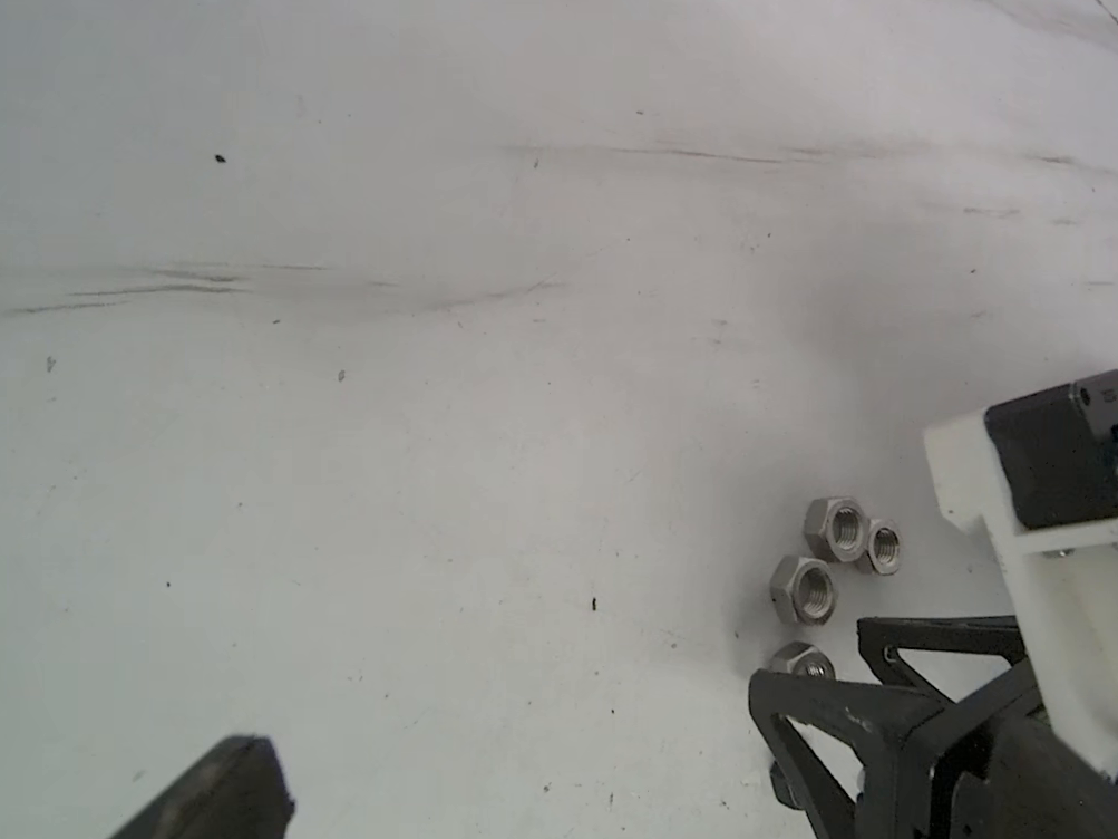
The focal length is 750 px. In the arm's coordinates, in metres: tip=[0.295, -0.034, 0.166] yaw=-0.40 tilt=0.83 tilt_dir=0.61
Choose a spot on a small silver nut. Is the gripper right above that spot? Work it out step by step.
Small silver nut: pixel (804, 595)
Spot straight below the gripper: (346, 612)
Error right in the picture ≈ 0.175 m
Error up in the picture ≈ -0.004 m
Picture right, in the arm's axes = (cos(yaw), sin(yaw)) = (cos(-0.40), sin(-0.40)) = (0.921, -0.389)
Picture up, in the arm's axes = (-sin(yaw), cos(yaw)) = (0.389, 0.921)
Move = error right · picture right + error up · picture up = 0.175 · (0.921, -0.389) + (-0.004) · (0.389, 0.921) = (0.160, -0.072) m
Target = tip + move = (0.295, -0.034) + (0.160, -0.072) = (0.455, -0.106) m
Distance to move = √(0.160² + (-0.072)²) = 0.175 m
Lined up (within 0.02 m)? 0.175 ≥ 0.02, so no
